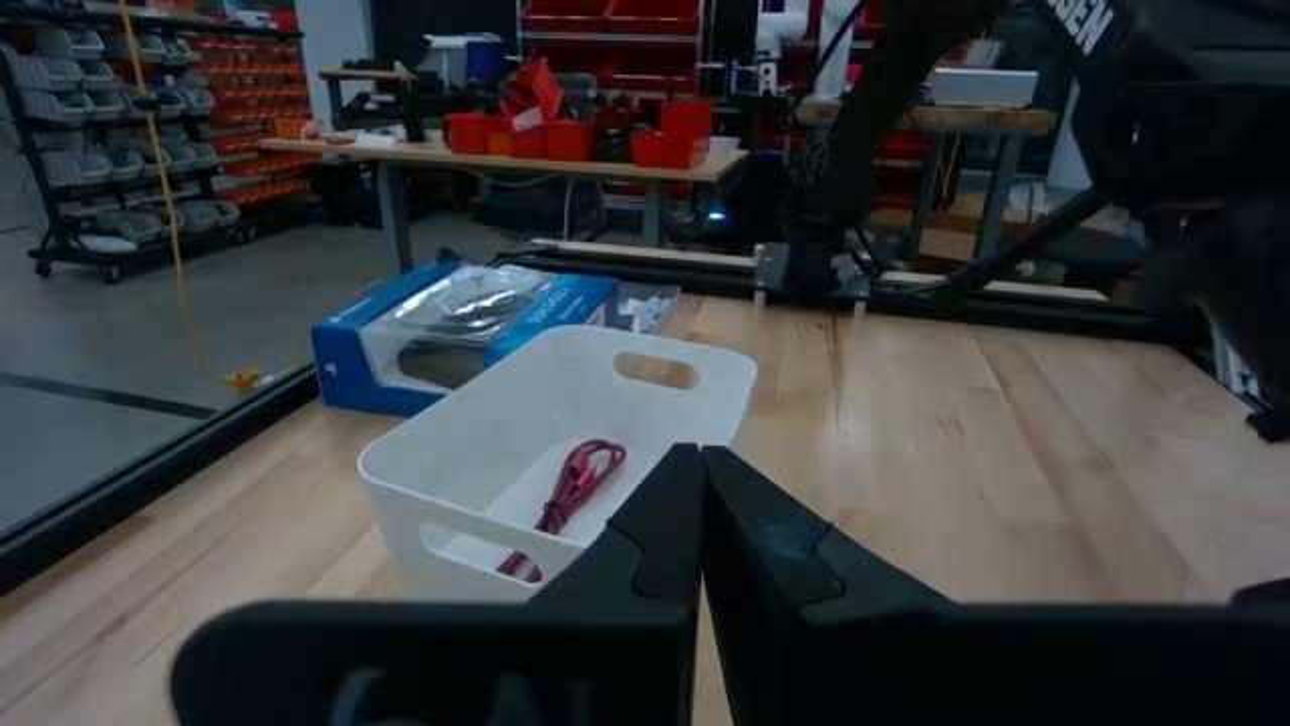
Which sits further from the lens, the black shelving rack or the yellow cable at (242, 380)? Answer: the black shelving rack
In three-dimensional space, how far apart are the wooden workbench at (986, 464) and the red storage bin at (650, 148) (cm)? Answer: 196.7 cm
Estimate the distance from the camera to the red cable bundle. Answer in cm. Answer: 39.1 cm
